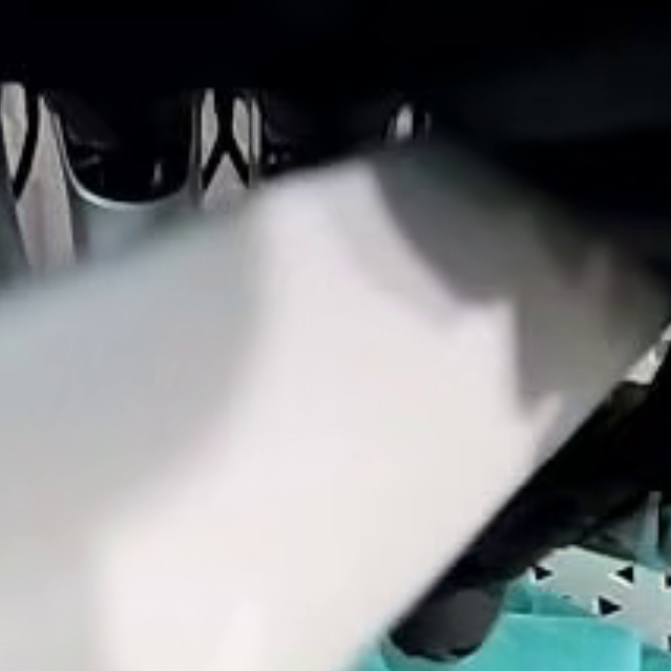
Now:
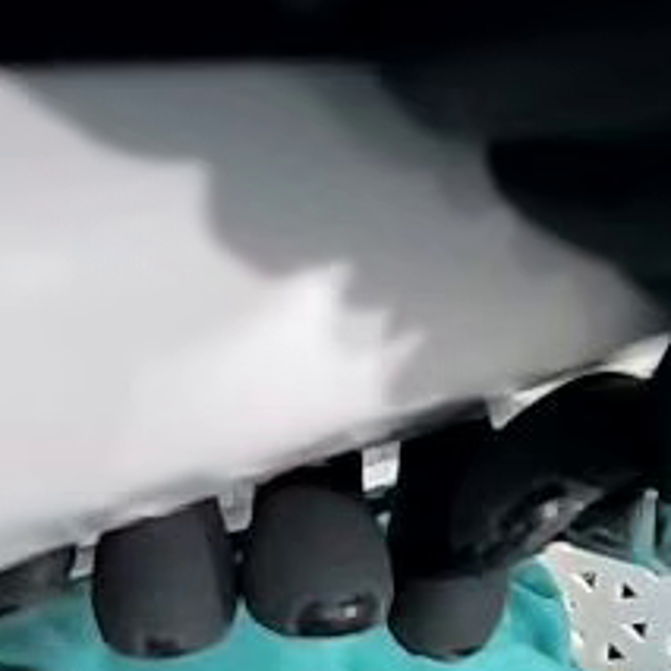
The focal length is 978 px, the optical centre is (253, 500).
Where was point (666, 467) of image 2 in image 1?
on the gripper
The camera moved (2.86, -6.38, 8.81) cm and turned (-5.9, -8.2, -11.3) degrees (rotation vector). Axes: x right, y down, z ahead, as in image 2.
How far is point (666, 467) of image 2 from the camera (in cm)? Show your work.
In image 1: it moves with the camera, so can't triangulate
Depth ≈ 10.1 cm
